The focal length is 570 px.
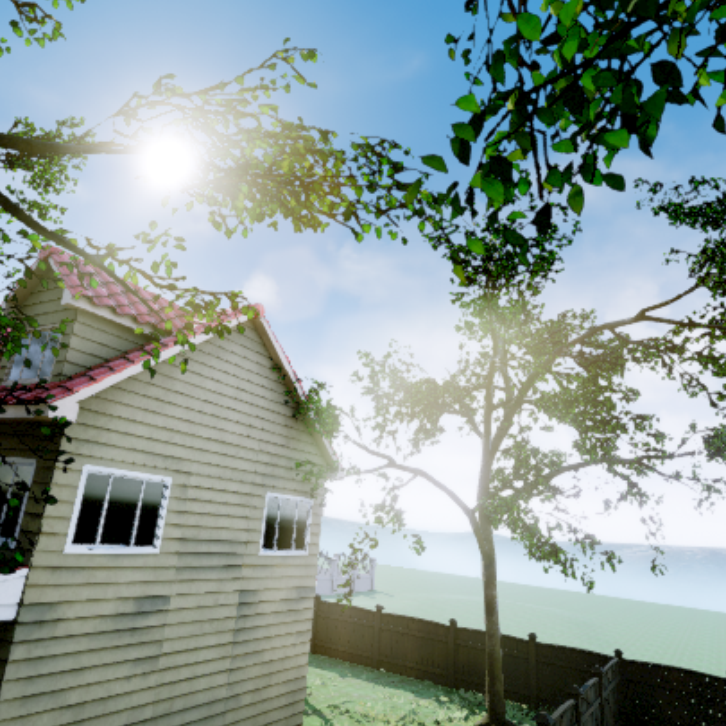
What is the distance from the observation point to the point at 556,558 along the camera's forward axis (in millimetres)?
14925

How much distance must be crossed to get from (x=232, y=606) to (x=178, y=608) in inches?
62.0

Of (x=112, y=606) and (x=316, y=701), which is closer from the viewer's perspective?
(x=112, y=606)

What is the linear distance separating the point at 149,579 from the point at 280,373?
5.59 metres

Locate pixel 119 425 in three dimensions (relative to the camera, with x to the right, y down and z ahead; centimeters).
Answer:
(-441, 110, 1017)

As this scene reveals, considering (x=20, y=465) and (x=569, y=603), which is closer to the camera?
(x=20, y=465)

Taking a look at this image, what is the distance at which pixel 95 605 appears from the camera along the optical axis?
966 centimetres

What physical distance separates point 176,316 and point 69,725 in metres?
7.68

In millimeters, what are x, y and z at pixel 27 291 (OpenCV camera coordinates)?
(-6697, -1449, 10915)

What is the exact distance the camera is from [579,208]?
10.5 ft

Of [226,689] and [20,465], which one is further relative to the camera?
[226,689]

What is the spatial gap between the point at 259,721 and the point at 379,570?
211 feet

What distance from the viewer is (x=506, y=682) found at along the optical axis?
65.3 ft

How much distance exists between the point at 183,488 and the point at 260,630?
4129mm

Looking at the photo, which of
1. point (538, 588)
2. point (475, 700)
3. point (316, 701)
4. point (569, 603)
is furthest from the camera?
point (538, 588)

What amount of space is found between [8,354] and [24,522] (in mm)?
2987

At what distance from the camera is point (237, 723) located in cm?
1251

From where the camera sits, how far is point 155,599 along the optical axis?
10.7 m

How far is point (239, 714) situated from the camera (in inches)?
494

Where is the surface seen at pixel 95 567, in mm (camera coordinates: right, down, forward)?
(-4527, 3407, 9689)

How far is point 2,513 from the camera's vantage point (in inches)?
372

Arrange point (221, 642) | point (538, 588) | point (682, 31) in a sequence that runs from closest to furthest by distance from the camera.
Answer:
point (682, 31)
point (221, 642)
point (538, 588)

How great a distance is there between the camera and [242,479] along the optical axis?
13005 mm
